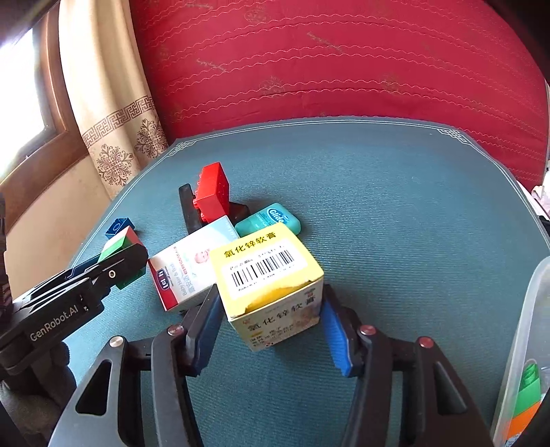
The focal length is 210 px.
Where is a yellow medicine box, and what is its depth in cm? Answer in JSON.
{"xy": [268, 276], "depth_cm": 9.3}
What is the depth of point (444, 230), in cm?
14.8
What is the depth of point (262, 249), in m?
0.104
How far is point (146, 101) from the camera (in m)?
0.436
